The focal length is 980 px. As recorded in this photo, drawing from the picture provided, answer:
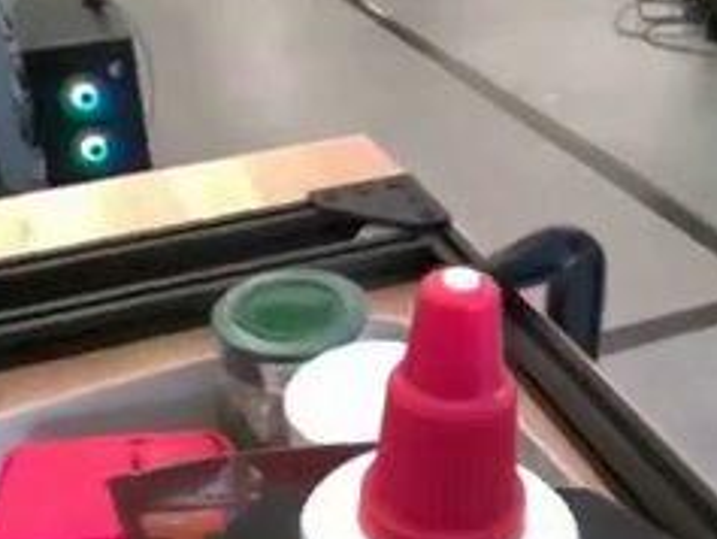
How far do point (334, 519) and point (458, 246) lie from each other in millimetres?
414

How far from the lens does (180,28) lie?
3811 millimetres

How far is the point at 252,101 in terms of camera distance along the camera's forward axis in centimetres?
313.5

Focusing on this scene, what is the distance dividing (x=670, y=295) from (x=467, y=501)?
2.101 m

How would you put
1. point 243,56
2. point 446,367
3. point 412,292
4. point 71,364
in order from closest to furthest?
point 446,367 → point 71,364 → point 412,292 → point 243,56

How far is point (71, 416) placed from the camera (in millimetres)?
295

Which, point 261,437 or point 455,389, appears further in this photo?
point 261,437

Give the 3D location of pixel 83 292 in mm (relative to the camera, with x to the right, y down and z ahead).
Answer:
(-142, 12, 507)

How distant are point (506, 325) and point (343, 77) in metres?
2.929

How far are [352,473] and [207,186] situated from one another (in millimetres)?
533

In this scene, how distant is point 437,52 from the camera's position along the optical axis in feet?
11.488

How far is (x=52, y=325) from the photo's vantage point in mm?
452

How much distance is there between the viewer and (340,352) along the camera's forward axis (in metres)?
0.261

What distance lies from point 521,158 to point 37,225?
7.281 feet

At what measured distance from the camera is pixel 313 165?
0.639 meters

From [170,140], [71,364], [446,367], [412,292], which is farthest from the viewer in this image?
[170,140]

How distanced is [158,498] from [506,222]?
221.8cm

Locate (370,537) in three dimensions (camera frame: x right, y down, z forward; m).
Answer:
(0.001, 0.024, 0.087)

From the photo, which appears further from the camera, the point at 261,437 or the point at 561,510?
the point at 261,437

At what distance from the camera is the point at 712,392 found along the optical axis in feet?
5.858

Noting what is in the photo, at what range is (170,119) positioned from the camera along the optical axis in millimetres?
3033

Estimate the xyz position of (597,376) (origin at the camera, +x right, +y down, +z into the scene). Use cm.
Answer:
(9.9, 4.5, 40.7)

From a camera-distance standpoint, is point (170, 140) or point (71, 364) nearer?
point (71, 364)
